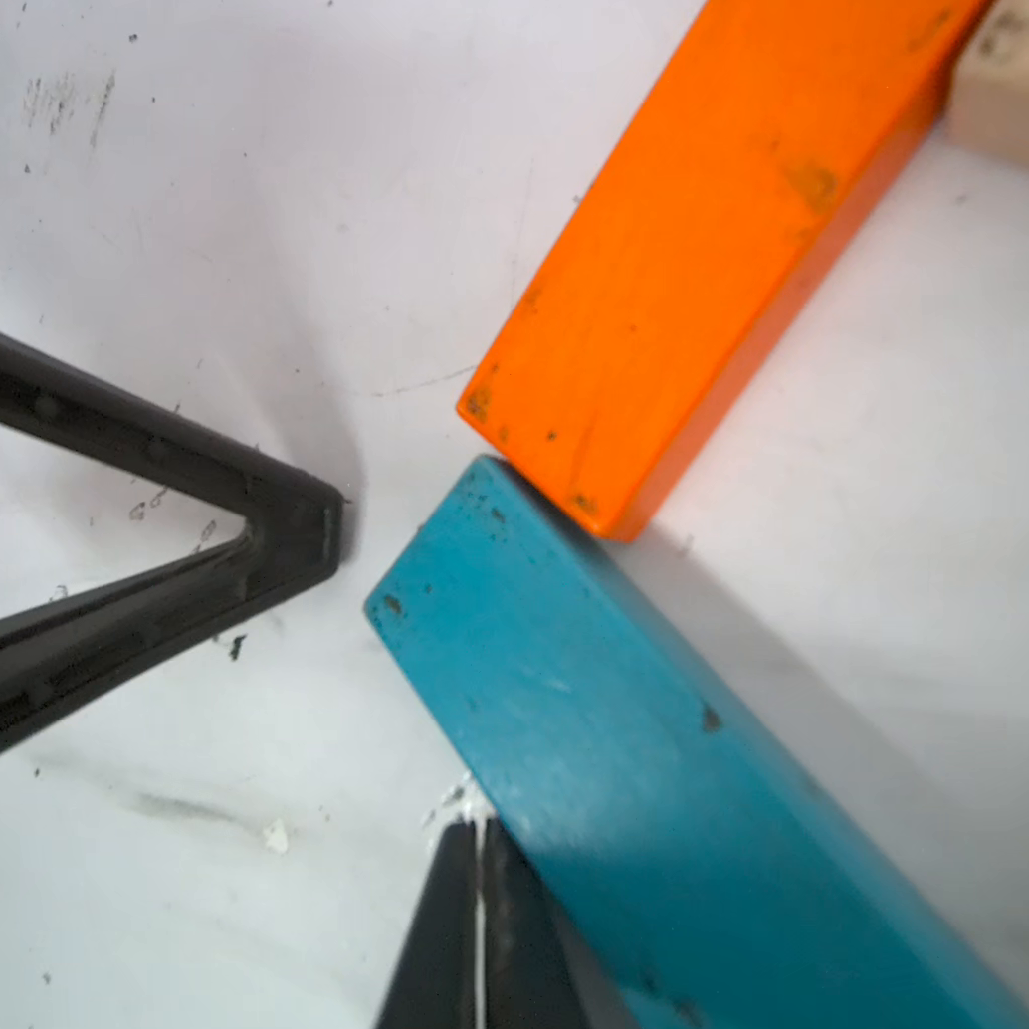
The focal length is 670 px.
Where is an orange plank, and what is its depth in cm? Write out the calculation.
Pixel: (792, 104)
Edges: (639, 109), (847, 240)
Span in pixels = √((847 - 639)² + (240 - 109)²) = 246 px
Actual span ≈ 3.0 cm
Depth = focal length · actual span / span in pixels = 670 · 3.0 / 246 = 8.2 cm
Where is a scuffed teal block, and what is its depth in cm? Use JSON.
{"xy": [799, 984], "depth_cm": 6.5}
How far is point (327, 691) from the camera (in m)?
0.117
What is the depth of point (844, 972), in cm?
6.3
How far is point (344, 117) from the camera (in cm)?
13.3
